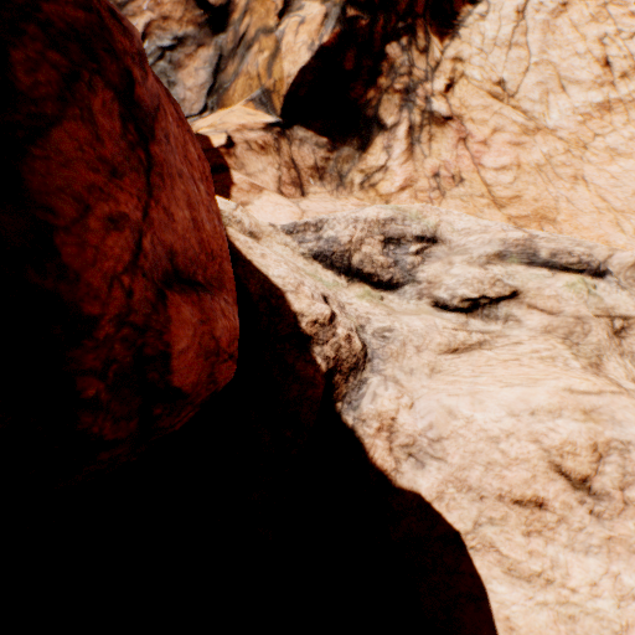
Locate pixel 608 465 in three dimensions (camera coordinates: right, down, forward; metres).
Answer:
(2.75, 1.41, 3.63)

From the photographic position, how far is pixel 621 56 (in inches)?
590

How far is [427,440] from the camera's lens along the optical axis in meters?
4.65

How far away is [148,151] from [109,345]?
4.39ft

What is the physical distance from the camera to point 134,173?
2.45 m

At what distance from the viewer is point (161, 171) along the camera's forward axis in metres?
2.78

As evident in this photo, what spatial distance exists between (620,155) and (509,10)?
689 cm

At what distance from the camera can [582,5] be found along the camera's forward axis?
15.6 meters

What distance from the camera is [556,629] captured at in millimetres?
3453

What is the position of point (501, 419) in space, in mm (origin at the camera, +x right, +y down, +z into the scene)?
(1997, 1115, 4214)

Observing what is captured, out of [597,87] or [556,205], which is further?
[597,87]

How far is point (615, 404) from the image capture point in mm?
3867

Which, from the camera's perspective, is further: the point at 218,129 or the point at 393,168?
the point at 393,168

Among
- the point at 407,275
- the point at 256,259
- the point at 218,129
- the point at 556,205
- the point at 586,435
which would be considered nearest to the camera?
the point at 586,435

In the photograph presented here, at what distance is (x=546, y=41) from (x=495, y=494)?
57.4 ft

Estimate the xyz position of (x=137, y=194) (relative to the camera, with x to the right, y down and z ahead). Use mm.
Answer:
(-1069, -727, 2411)

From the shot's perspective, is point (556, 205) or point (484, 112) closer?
point (556, 205)

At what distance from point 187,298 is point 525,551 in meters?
3.92

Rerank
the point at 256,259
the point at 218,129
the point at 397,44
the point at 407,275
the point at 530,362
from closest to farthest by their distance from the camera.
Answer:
the point at 530,362
the point at 256,259
the point at 407,275
the point at 218,129
the point at 397,44

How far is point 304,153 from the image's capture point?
12041 mm

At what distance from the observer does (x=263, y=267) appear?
553cm

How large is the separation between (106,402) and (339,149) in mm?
12275

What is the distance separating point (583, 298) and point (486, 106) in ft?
35.8
